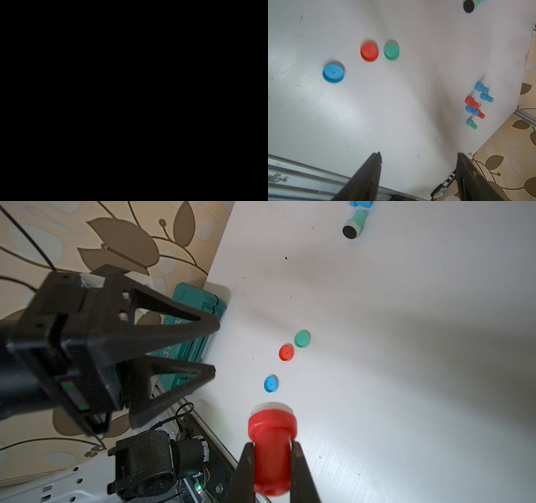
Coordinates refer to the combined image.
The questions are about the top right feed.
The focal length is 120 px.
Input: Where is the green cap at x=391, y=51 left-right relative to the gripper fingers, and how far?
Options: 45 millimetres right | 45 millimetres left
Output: 45 millimetres left
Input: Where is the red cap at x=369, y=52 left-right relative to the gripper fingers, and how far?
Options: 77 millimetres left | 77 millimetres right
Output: 77 millimetres left
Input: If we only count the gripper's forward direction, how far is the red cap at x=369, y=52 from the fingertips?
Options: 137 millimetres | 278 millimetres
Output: 137 millimetres
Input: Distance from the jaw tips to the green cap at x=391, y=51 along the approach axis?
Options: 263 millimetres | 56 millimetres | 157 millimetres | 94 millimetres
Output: 157 millimetres
